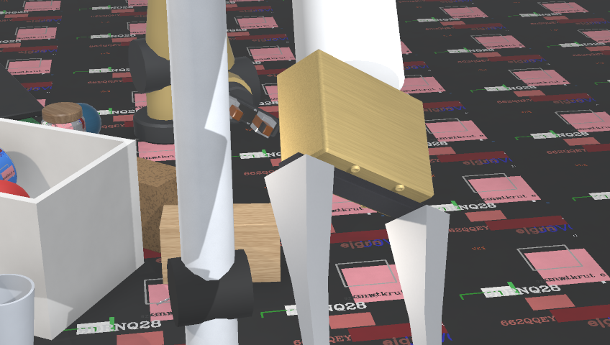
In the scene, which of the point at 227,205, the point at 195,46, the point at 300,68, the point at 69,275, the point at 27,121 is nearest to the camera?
the point at 300,68

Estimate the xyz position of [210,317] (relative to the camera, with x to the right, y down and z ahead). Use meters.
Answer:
(-0.085, 0.131, 0.980)

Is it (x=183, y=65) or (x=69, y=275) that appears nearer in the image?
(x=183, y=65)

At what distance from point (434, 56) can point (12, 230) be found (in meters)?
1.21

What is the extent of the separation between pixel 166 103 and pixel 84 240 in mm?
542

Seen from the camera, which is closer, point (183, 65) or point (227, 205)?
point (183, 65)

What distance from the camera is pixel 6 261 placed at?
1209 millimetres

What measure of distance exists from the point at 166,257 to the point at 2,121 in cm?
28.3

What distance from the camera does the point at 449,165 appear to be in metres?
1.69

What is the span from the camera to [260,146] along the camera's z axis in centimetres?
176.2

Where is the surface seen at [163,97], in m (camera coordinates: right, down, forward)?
(-0.229, -0.122, 1.759)

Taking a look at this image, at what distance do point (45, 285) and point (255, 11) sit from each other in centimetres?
144.1

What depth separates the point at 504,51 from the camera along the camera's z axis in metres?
2.24

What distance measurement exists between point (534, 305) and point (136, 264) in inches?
19.54

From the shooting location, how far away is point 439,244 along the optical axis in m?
0.58

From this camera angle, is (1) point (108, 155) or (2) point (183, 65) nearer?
(2) point (183, 65)

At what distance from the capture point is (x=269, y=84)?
6.722 feet

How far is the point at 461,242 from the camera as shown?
1444 millimetres

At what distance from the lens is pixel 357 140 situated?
554mm

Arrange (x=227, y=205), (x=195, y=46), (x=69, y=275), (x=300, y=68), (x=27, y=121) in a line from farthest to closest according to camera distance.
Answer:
(x=27, y=121), (x=69, y=275), (x=227, y=205), (x=195, y=46), (x=300, y=68)

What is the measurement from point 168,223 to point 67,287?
0.488 ft

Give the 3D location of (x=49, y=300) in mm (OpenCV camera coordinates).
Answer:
(-284, 143, 1211)

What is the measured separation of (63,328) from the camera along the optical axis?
1.25 m
